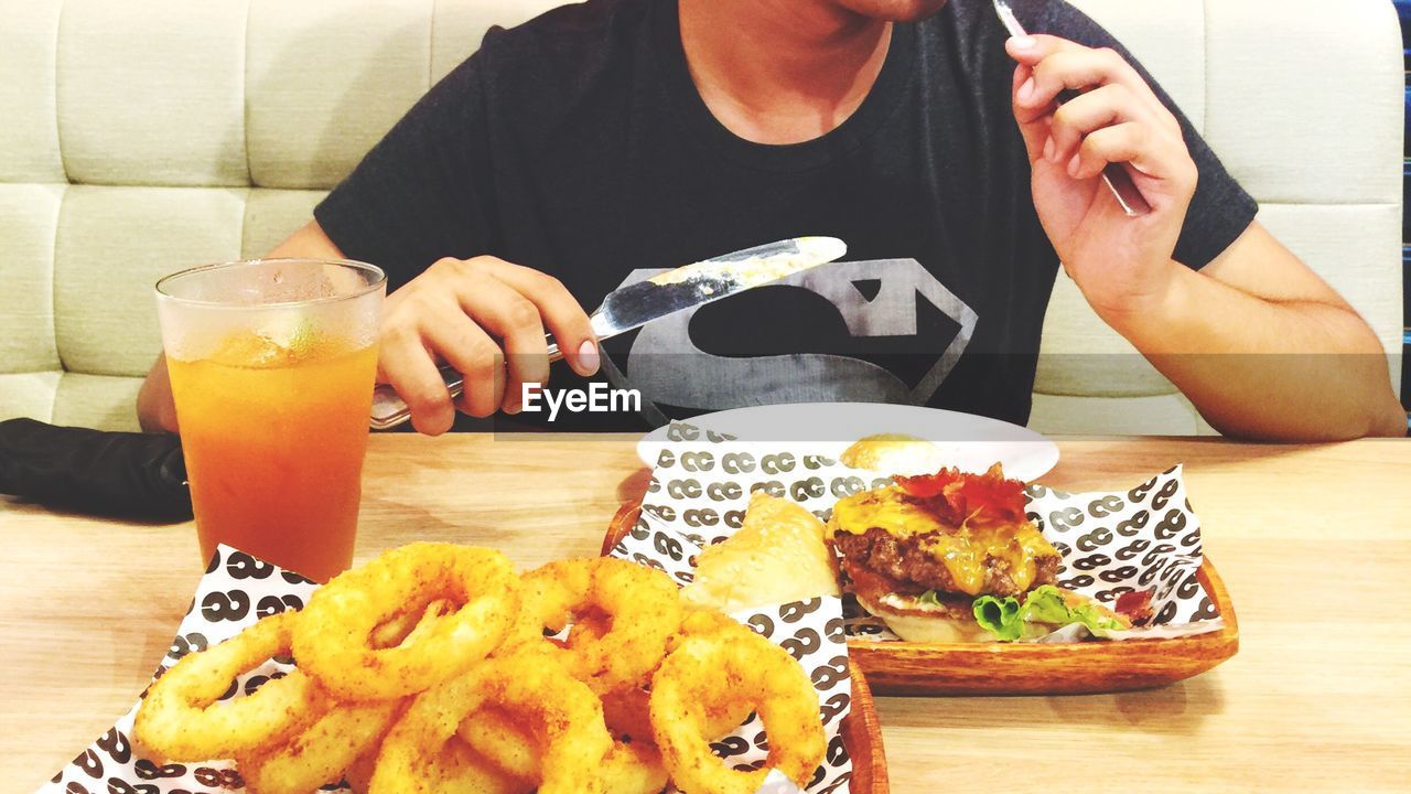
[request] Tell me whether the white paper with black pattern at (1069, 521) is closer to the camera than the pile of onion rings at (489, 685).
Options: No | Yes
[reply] No
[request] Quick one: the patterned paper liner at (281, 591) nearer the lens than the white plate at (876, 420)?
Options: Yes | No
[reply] Yes
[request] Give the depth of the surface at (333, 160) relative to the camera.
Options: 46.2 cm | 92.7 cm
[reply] 92.7 cm
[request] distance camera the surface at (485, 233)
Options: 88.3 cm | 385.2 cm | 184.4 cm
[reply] 88.3 cm
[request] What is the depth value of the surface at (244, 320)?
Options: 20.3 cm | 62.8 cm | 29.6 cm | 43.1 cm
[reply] 43.1 cm
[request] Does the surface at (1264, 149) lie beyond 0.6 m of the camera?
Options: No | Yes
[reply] Yes
